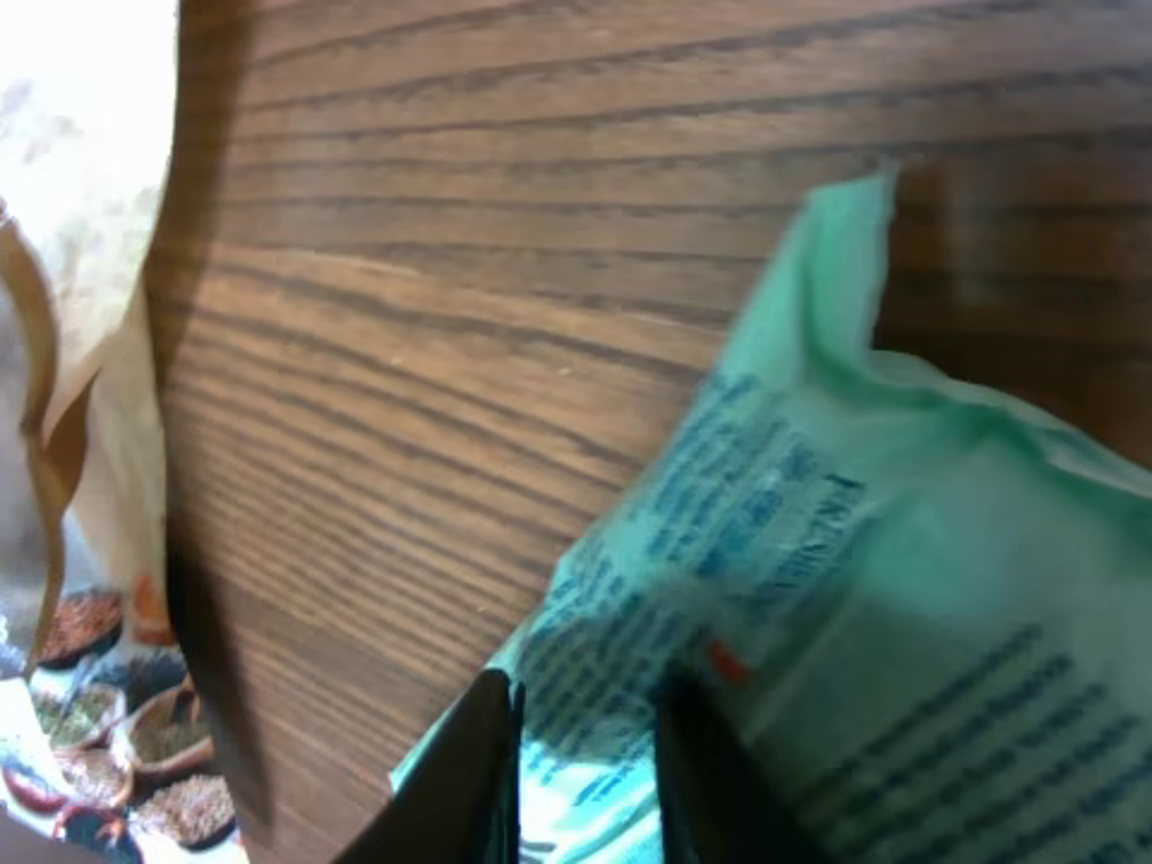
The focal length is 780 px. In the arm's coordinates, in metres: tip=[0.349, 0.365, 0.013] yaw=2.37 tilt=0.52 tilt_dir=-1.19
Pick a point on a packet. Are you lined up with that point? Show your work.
Packet: pixel (10, 87)
Spot straight below the gripper: (613, 713)
Gap right in the picture: about -0.099 m
Gap up in the picture: about 0.079 m
Picture right, in the arm's axes = (cos(yaw), sin(yaw)) = (cos(2.37), sin(2.37)) = (-0.717, 0.697)
Picture up, in the arm's axes = (-sin(yaw), cos(yaw)) = (-0.697, -0.717)
Move = gap right * picture right + gap up * picture up = -0.099 * (-0.717, 0.697) + 0.079 * (-0.697, -0.717) = (0.016, -0.126) m
Goal = tip + move = (0.349, 0.365) + (0.016, -0.126) = (0.365, 0.239) m
Distance to move = sqrt(0.016^2 + (-0.126)^2) = 0.127 m
Lined up (within 0.02 m)? 0.127 >= 0.02, so no
